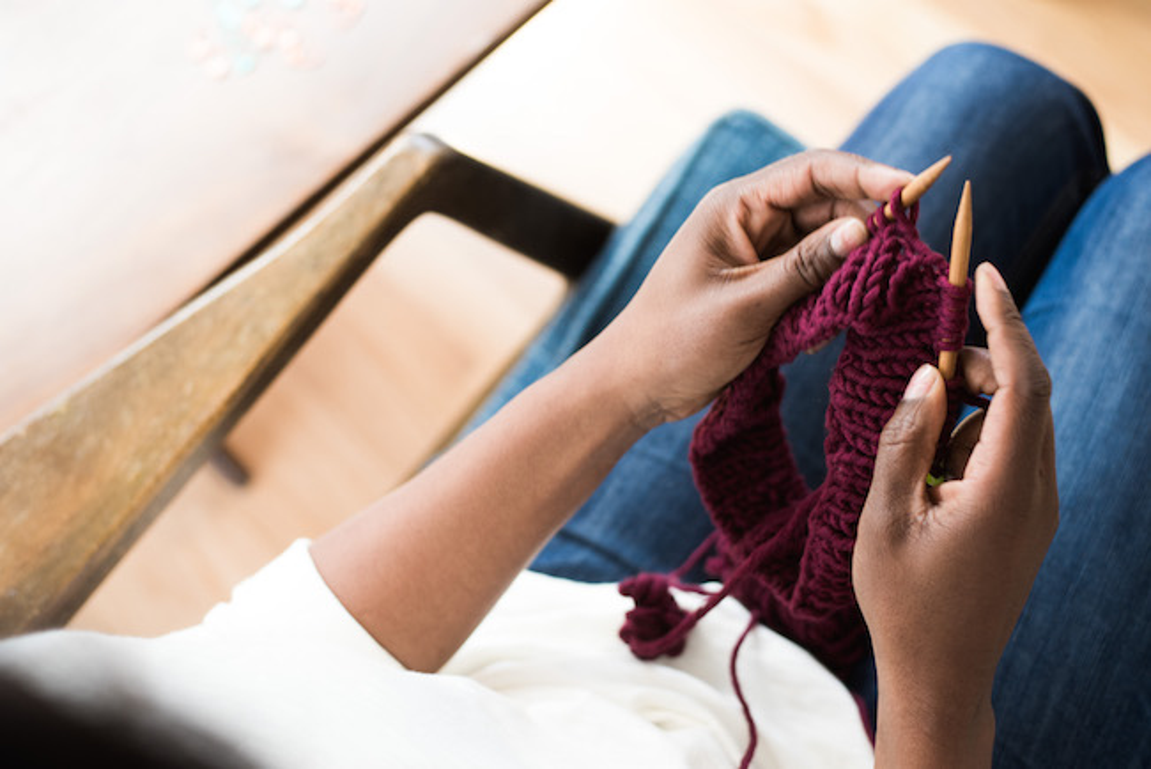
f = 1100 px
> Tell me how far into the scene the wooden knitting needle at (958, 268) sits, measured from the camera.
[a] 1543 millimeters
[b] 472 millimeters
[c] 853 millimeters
[b] 472 millimeters
